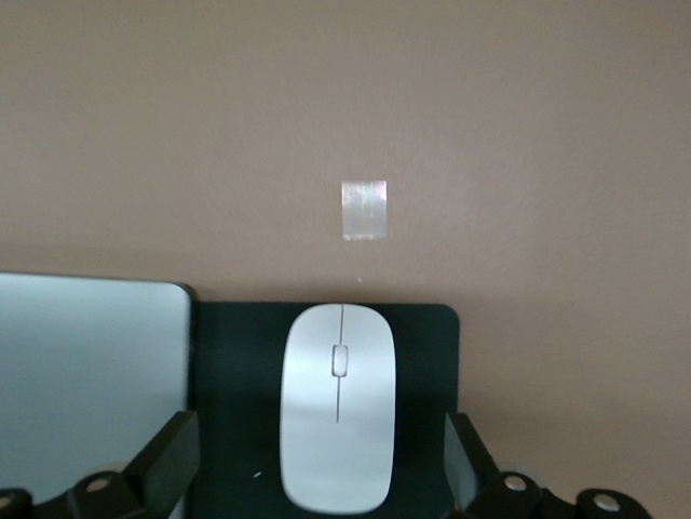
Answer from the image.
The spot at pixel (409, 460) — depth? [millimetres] Roughly 229 millimetres
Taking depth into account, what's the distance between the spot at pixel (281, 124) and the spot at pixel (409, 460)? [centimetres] Roughly 19.6 centimetres
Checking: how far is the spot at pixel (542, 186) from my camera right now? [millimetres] Roughly 224 millimetres
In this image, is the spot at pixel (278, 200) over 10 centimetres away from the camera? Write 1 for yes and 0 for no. 1
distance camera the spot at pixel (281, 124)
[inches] Roughly 9.0 inches
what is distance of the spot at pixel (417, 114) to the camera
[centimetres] Roughly 22.5 centimetres
